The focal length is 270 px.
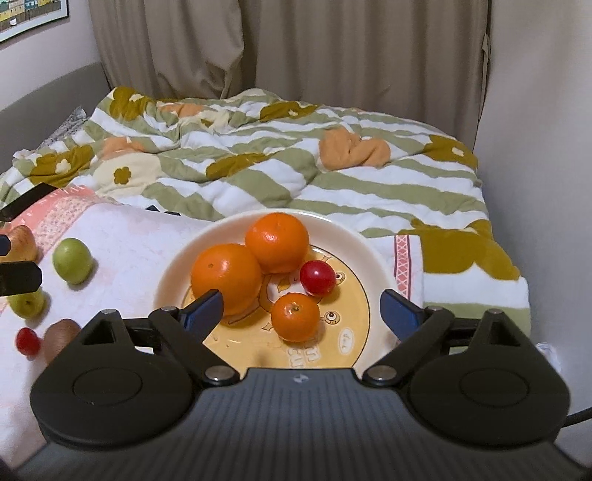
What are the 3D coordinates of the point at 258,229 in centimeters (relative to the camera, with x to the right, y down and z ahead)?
(-3.6, 0.2, 23.9)

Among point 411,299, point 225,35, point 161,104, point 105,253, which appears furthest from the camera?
point 161,104

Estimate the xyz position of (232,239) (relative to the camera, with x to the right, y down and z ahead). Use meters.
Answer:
(-0.066, 0.012, 0.268)

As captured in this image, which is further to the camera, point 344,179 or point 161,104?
point 161,104

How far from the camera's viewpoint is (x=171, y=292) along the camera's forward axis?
21.7cm

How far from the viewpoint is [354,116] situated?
40.67 inches

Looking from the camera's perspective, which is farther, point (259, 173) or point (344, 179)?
point (344, 179)

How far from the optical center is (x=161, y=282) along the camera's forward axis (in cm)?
21.0

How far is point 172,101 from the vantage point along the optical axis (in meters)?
1.214

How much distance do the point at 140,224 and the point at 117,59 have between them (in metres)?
1.622

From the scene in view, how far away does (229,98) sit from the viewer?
3.918 feet

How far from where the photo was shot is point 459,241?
1.305 ft

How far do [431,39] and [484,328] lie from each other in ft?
4.255

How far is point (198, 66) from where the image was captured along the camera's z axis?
3.851ft

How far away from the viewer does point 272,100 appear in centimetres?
113.0

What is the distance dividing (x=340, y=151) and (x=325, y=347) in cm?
64.5

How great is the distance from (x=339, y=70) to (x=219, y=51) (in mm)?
565

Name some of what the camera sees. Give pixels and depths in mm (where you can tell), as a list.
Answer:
- small mandarin (295, 316): 190 mm
- brown fruit (61, 335)
- red plum (317, 278): 220 mm
- cream plate (355, 237): 246 mm
